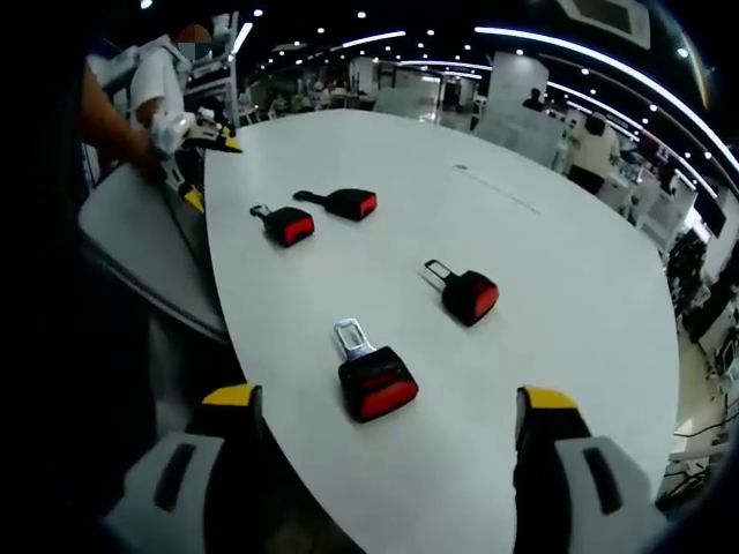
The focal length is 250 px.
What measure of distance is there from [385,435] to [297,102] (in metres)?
4.90

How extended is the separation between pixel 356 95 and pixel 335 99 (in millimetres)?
412

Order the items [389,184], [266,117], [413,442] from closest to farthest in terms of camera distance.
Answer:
[413,442], [389,184], [266,117]

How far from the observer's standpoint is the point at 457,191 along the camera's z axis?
46.5cm

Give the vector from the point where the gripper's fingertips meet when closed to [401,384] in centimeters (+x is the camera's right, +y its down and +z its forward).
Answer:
(1.3, 1.3, 4.1)

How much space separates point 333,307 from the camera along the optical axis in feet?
0.80

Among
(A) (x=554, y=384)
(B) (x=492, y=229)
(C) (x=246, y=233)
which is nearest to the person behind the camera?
(A) (x=554, y=384)

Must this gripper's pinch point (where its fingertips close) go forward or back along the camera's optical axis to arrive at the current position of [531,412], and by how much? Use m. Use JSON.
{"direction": "back", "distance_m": 0.058}

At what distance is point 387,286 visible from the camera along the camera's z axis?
10.53 inches

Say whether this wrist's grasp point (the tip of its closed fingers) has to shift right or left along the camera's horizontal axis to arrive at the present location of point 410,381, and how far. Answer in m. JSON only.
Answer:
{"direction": "right", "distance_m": 0.020}

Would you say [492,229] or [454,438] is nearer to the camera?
[454,438]

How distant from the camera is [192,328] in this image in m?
0.19

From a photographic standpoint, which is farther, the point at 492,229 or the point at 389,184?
the point at 389,184

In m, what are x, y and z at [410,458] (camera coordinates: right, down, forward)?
(0.025, 0.132, 0.147)

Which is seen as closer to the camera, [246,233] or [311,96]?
[246,233]

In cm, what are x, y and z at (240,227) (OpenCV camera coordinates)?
(-22.1, -8.8, 34.4)

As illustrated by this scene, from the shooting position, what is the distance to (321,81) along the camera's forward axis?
3.31 m

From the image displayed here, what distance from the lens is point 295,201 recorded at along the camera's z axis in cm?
40.4

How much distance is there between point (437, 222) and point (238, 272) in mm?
297

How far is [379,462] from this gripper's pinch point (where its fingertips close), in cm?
7.4

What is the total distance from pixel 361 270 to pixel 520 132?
134.3 cm

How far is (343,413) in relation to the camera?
17.1cm

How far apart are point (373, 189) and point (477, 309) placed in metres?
0.32

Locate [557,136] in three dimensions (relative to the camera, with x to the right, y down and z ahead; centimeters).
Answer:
(91.5, -74.2, 82.3)

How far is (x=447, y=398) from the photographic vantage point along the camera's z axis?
18.2cm

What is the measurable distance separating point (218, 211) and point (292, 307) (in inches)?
12.16

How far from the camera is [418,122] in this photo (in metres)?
1.13
